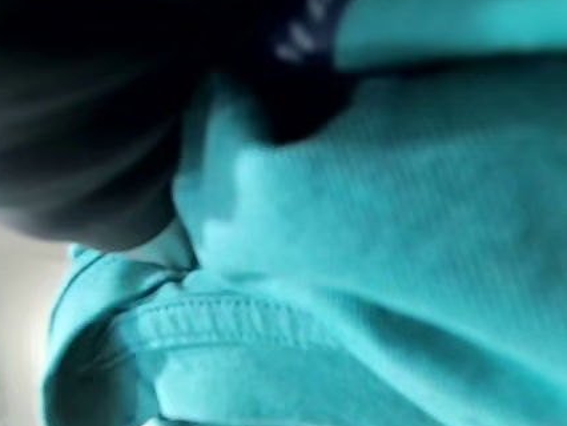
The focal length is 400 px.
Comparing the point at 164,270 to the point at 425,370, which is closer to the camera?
the point at 425,370

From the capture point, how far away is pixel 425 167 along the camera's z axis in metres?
0.055

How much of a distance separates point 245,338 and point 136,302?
28 millimetres

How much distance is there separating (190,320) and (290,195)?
0.148ft

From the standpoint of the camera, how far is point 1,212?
0.222ft

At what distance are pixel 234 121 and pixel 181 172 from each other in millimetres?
17

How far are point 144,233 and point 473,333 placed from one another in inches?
2.39

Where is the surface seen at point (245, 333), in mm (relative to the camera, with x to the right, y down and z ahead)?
(-9, 27, 89)

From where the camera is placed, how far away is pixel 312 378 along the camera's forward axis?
99mm

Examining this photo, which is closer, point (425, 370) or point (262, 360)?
point (425, 370)

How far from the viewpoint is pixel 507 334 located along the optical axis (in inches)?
2.35

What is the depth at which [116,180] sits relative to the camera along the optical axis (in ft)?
0.231

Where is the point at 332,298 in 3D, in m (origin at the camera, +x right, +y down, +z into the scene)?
(0.009, 0.015, 0.073)

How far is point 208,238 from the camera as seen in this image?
0.241ft

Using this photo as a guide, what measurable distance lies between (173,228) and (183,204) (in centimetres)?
1.1

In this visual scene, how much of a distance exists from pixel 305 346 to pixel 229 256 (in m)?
0.031

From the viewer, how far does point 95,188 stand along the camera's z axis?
6.9 cm

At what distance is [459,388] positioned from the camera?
0.069 meters

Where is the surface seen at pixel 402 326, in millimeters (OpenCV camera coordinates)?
(20, 20, 71)

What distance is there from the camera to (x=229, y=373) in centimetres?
9.7

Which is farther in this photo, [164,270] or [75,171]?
[164,270]
